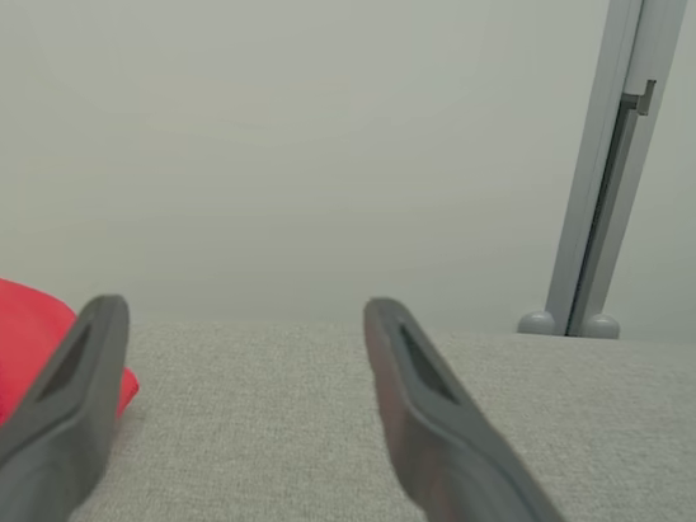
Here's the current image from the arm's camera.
Which of these is closer to the viewer: the point at 361,50 or the point at 155,286? Answer in a sentence.
The point at 361,50 is nearer the lens.
Say the depth of the point at 648,241. [cm] Tell me briefly.
71.3 centimetres, roughly.
Tell me how far into the scene the point at 257,187 sits, measured from the camera. [cm] Answer in a sentence.
It's 69.0 centimetres away.
is the point at 690,400 closer than 79 centimetres to the camera
Yes.
